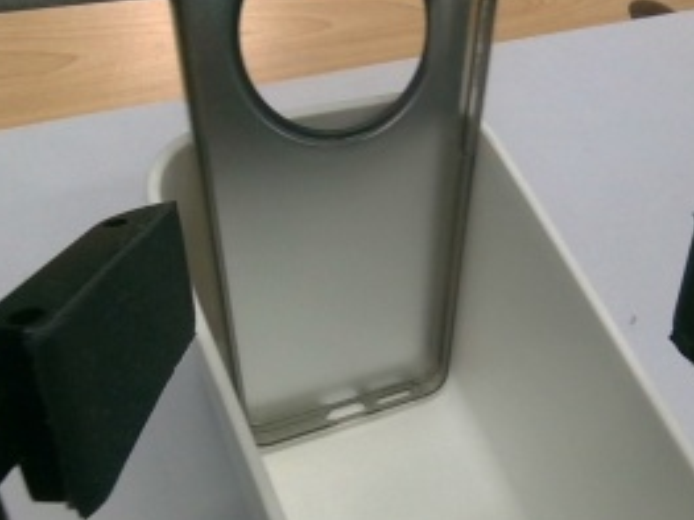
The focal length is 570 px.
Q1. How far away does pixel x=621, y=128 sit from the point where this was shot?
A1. I'd estimate 32.3 cm.

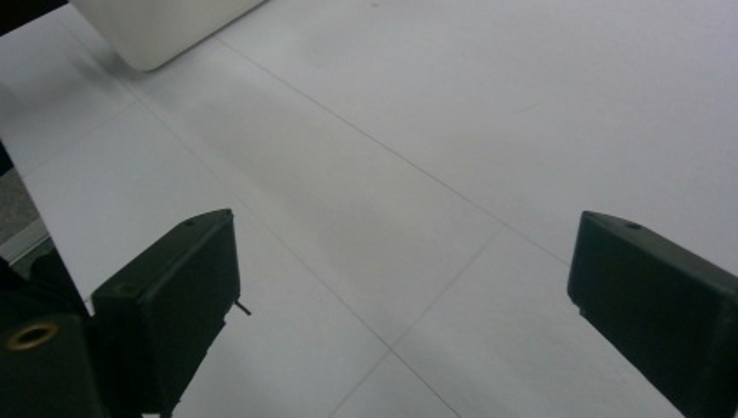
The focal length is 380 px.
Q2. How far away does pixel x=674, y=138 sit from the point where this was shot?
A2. I'd estimate 22.4 cm.

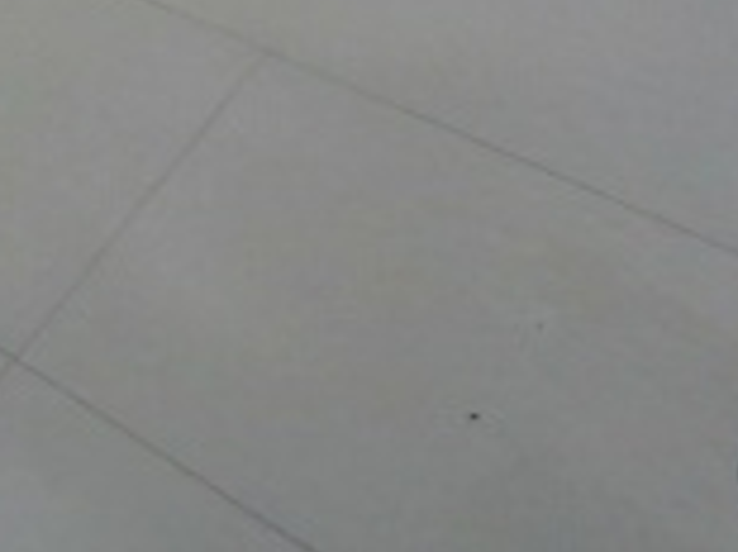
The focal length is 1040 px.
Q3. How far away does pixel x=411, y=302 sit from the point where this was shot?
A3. I'd estimate 21.0 cm.

